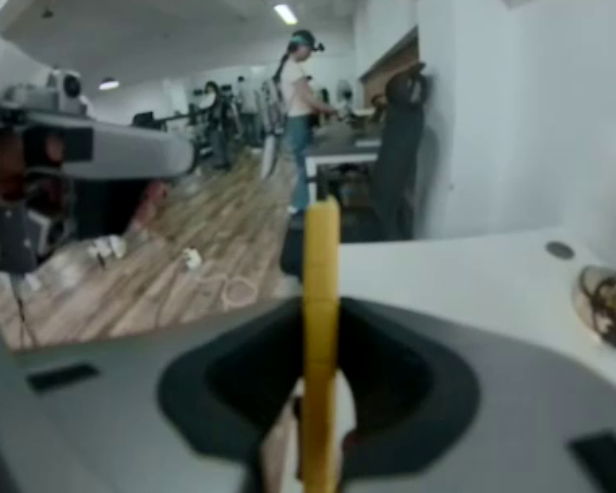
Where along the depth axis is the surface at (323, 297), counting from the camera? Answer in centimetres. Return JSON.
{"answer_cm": 10.4}
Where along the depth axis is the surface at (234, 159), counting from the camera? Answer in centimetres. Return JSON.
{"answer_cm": 455.5}
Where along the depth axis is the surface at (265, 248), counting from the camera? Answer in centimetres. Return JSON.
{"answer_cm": 202.7}
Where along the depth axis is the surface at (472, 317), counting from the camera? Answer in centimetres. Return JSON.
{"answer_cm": 33.0}
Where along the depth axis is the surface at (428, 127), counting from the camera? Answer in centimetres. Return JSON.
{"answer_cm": 83.2}
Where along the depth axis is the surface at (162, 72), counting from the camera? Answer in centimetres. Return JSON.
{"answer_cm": 429.0}
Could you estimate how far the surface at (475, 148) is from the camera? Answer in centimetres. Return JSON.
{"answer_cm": 62.7}
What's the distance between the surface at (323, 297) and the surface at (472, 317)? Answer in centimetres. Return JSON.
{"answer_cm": 34.1}
